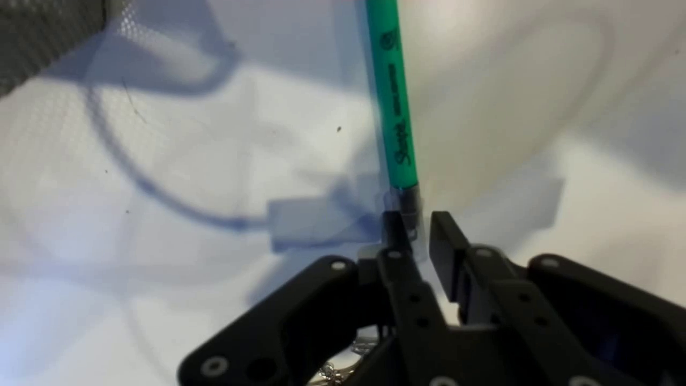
Which is the closer of the two, the white table located at <299, 155> or point <494, 218>?
The white table located at <299, 155>.
How far does the Sharpie marker located at <397, 108> lie from the point of view of this shot?
5.7 inches.
I'd like the distance from the camera to point <516, 81>.
6.3 inches.
What's the depth of point <479, 354> in this frame?
3.4 inches.
How far is point <338, 142> from the Sharpie marker located at <397, 108>?
1.1 inches.
In the actual world, the white table located at <299, 155> is how far from point <59, 246>?
4.0 inches.
